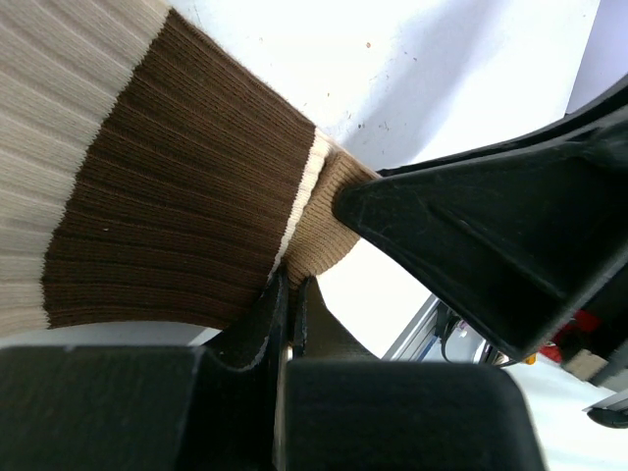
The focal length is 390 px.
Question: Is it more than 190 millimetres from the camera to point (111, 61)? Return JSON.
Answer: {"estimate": false}

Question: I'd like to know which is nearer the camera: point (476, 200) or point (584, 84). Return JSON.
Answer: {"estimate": "point (476, 200)"}

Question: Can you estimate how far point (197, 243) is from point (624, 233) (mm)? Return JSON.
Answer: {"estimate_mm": 119}

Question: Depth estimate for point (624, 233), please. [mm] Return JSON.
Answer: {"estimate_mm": 101}

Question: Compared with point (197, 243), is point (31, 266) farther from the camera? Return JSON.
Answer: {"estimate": false}

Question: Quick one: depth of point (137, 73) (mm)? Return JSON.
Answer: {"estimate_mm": 88}

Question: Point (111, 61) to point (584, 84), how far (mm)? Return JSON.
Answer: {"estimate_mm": 595}

